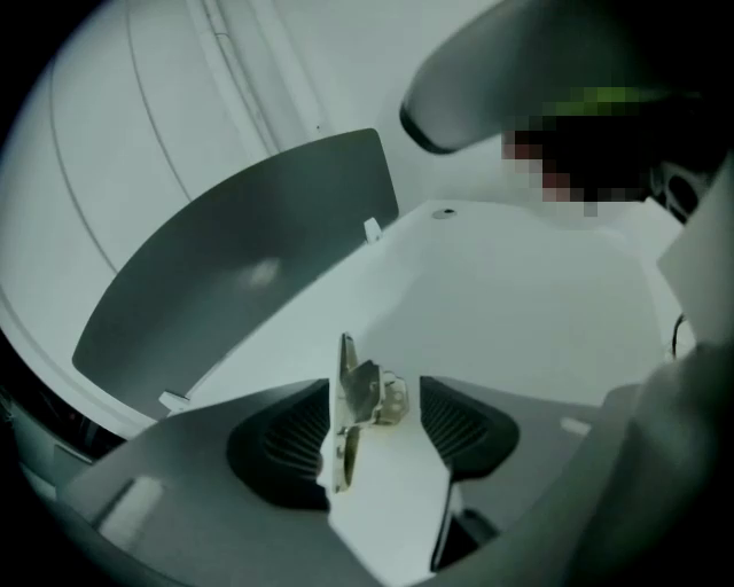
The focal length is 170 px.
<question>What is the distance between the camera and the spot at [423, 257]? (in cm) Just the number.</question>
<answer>30.9</answer>
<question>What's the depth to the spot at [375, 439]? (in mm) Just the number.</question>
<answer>143</answer>
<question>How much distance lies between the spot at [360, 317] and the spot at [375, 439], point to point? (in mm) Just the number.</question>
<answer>158</answer>
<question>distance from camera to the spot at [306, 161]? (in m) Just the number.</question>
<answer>0.246</answer>
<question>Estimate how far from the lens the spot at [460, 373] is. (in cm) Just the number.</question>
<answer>16.4</answer>
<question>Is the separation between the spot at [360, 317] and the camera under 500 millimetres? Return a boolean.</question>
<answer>true</answer>
